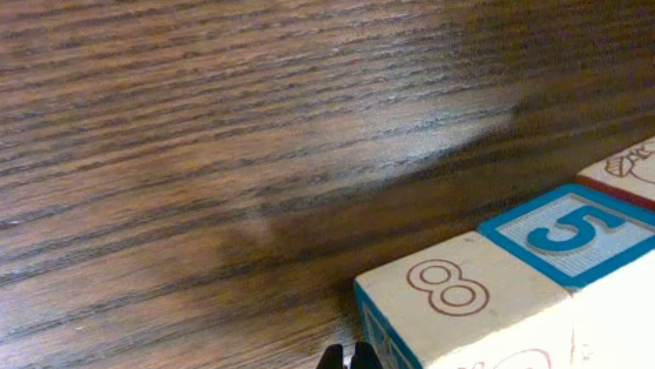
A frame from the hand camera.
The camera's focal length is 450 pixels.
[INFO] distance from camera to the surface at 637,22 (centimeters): 10
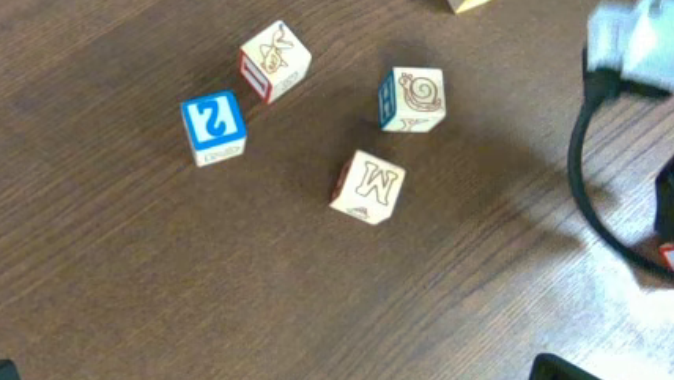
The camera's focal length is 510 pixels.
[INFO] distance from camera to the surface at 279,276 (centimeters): 30
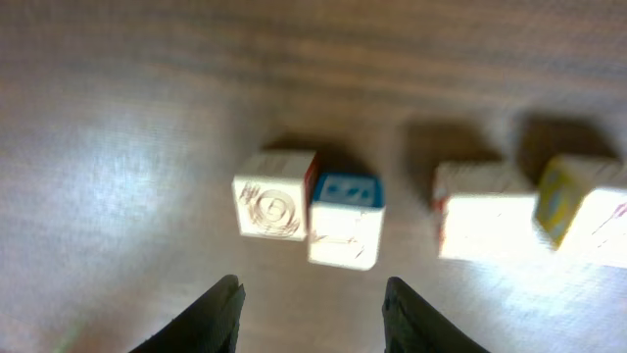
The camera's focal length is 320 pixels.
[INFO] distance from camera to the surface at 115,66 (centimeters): 15
